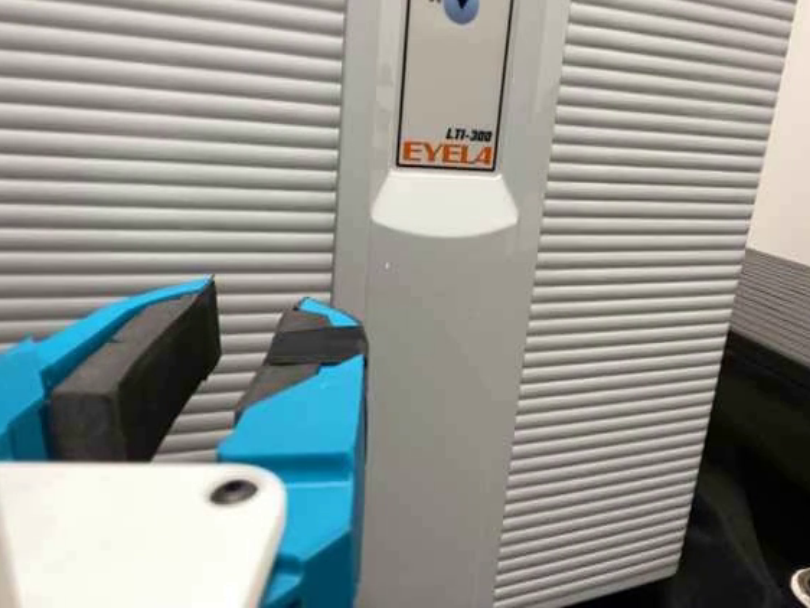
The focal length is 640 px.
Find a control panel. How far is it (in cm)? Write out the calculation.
Pixel: (454, 59)
Opposite edges: (406, 38), (508, 46)
Span in pixels = sqrt((508 - 406)^2 + (46 - 38)^2) = 102 px
Real span ≈ 3.8 cm
Distance = focal length * real span / span in pixels = 640 * 3.8 / 102 = 23.8 cm
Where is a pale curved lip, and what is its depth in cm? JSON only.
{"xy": [446, 205], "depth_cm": 23.9}
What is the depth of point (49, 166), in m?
0.193
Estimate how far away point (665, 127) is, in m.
0.267
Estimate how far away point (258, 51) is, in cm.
20.4
